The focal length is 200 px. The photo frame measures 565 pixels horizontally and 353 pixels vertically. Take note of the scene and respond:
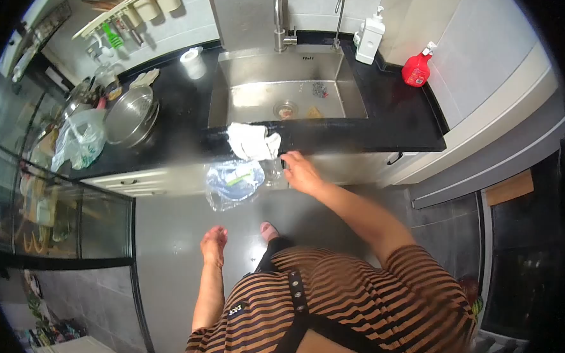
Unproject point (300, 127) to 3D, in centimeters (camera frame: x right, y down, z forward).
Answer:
(5.6, -15.3, 60.0)

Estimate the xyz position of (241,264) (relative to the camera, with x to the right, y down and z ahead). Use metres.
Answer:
(-0.278, 0.597, 1.225)

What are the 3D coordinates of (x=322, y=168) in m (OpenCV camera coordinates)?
(0.204, -0.043, 0.987)

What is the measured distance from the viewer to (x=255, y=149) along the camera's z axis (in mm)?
570

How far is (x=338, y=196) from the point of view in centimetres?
41.5

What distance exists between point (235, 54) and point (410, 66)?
0.73 m

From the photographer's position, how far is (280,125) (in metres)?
0.60

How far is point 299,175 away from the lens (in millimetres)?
449

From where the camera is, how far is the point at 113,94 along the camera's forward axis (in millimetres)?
662

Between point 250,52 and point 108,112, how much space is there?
715 mm

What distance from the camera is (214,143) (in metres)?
0.59

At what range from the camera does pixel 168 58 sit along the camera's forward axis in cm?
70.0

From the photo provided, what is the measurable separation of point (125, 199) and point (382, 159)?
5.569ft

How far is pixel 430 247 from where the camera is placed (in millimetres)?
1098

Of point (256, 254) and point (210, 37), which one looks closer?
point (210, 37)

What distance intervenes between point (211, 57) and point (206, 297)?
845 mm

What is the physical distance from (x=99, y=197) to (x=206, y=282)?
1.32 metres

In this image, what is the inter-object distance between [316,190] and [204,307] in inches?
14.53

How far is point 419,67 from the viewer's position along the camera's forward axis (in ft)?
1.82
